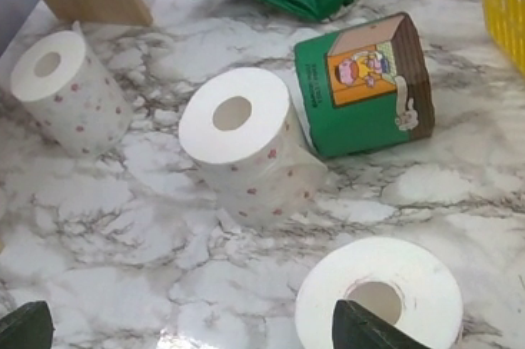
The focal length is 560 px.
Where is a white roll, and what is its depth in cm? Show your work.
Position in the image: (389, 275)
Endpoints: (296, 321), (456, 283)
Size in pixels = √((456 - 296)² + (321 - 283)²) = 164 px
Actual size ≈ 10.7 cm
Distance = focal length × actual size / size in pixels = 560 × 10.7 / 164 = 36.5 cm
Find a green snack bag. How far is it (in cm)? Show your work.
Position in the image: (365, 80)
Endpoints: (303, 100), (427, 72)
Size in pixels = √((427 - 303)² + (100 - 72)²) = 127 px
Actual size ≈ 10.6 cm
Distance = focal length × actual size / size in pixels = 560 × 10.6 / 127 = 46.7 cm
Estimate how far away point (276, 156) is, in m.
0.494
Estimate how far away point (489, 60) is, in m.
0.569
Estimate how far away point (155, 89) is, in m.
0.739
